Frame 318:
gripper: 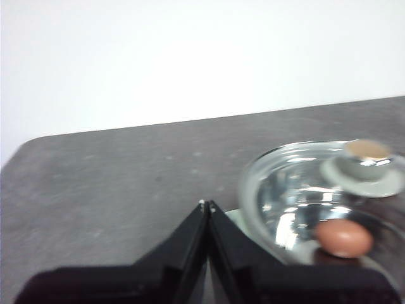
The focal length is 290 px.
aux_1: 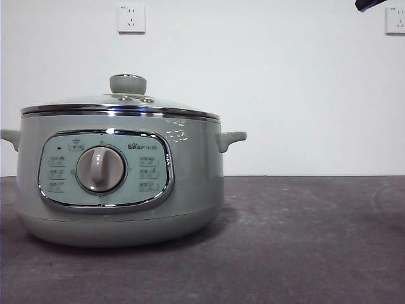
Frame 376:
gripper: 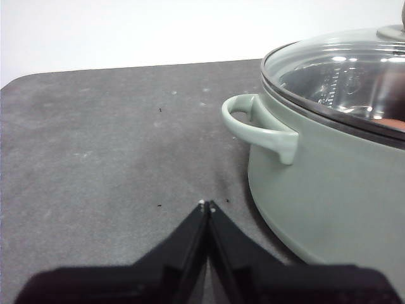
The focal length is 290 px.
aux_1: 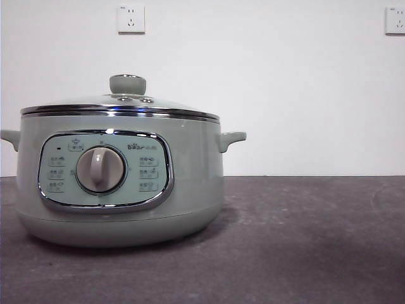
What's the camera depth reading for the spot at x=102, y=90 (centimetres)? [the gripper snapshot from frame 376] 59.1 cm, roughly.
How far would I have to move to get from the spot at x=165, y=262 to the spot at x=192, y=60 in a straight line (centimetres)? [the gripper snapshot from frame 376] Best guess: 72.1 cm.
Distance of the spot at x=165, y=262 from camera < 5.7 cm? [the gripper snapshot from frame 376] No.
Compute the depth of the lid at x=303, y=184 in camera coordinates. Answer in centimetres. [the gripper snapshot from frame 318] Around 40.1 cm.
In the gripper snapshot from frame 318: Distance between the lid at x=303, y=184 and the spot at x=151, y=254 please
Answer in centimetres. Roughly 35.0 cm in a straight line.
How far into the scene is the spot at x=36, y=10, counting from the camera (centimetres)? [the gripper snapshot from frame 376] The depth is 63.6 cm.
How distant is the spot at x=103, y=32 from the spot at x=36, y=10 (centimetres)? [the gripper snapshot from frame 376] Roughly 14.5 cm in a straight line.
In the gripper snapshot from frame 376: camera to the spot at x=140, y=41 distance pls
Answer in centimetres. 70.1 cm from the camera.
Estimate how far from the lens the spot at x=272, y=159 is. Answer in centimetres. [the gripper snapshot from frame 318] Looks like 38.1 cm.
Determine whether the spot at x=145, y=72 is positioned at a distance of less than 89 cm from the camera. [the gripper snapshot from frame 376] Yes.
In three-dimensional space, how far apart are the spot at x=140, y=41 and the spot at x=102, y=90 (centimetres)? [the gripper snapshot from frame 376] Approximately 18.8 cm.
